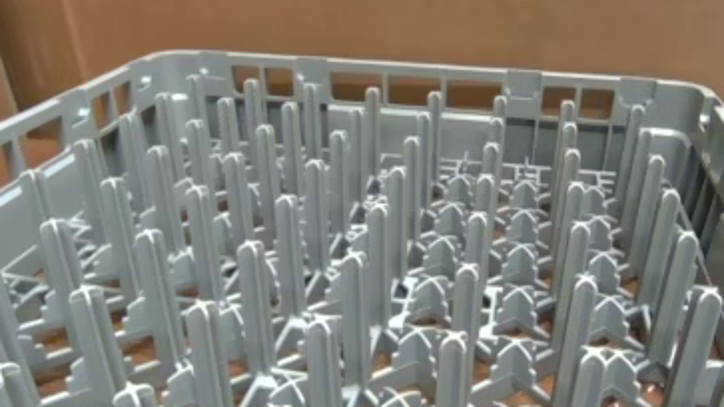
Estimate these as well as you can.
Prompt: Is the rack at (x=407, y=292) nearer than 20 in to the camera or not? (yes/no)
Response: Yes.

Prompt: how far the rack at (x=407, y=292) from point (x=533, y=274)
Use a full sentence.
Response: The direct distance between the rack at (x=407, y=292) and point (x=533, y=274) works out to 3.3 in.

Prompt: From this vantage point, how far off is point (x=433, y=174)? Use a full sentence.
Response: The camera is separated from point (x=433, y=174) by 22.2 in.

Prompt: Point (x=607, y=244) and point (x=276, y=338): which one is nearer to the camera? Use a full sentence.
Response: Depth-wise, of point (x=607, y=244) and point (x=276, y=338), the nearer is point (x=276, y=338).

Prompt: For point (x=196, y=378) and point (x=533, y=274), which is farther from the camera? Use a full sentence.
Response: Looking at point (x=196, y=378) and point (x=533, y=274), the one further back is point (x=533, y=274).

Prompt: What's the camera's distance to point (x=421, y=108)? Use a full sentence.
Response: From the viewpoint of this photo, point (x=421, y=108) is 23.4 in away.

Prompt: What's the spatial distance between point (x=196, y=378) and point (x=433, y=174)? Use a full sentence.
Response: distance from point (x=196, y=378) to point (x=433, y=174) is roughly 12.8 in

